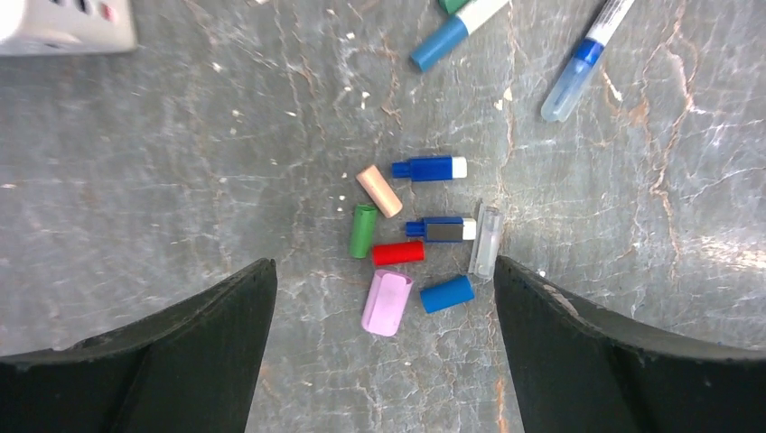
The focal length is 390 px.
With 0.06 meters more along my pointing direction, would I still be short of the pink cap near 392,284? No
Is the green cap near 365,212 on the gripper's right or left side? Left
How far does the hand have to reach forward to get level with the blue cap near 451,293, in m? About 0.033 meters
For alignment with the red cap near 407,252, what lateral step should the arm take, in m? Right by 0.013 meters
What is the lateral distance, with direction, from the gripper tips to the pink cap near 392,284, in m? Right by 0.004 meters
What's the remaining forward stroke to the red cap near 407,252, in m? About 0.052 meters
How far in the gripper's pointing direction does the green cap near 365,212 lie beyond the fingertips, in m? About 0.065 meters
